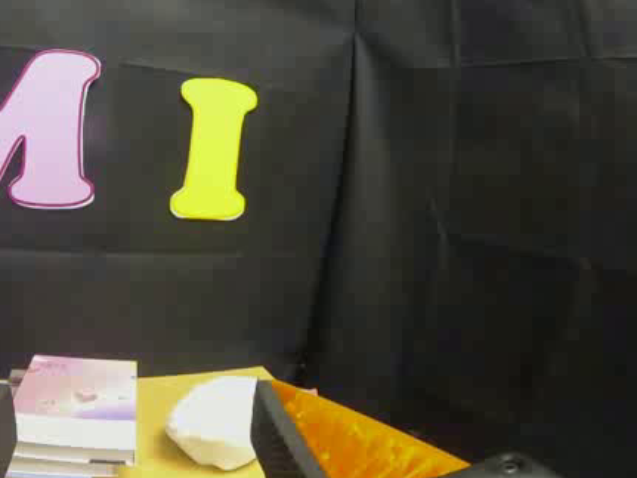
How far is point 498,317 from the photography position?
866mm

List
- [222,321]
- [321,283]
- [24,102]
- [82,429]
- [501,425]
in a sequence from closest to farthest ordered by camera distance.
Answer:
[82,429], [24,102], [501,425], [222,321], [321,283]

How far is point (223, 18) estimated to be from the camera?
85.2cm

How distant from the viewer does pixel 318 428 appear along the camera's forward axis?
12.3 centimetres

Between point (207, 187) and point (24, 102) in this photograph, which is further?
point (207, 187)

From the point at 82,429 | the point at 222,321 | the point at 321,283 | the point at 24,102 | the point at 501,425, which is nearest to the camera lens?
the point at 82,429

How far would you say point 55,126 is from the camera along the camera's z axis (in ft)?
2.317

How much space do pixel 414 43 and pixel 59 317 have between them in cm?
96.5

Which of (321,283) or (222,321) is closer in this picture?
(222,321)

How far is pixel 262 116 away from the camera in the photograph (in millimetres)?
941

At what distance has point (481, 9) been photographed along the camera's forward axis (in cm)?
85.4

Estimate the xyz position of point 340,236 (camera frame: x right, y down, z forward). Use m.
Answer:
(0.052, -0.007, 1.104)

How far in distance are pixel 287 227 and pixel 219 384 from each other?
50.3 cm

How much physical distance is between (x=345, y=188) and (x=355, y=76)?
294mm

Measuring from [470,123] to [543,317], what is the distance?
431mm

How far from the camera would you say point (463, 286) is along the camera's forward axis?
926mm

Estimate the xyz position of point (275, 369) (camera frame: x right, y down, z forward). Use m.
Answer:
(-0.083, 0.348, 1.107)

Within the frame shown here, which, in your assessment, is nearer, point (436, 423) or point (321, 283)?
point (436, 423)

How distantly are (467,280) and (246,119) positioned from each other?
1.853 ft

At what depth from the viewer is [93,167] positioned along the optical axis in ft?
2.504

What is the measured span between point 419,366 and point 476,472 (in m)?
0.944

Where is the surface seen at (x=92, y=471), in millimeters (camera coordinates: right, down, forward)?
(-223, 310, 447)

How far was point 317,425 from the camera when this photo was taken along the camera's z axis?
124 mm
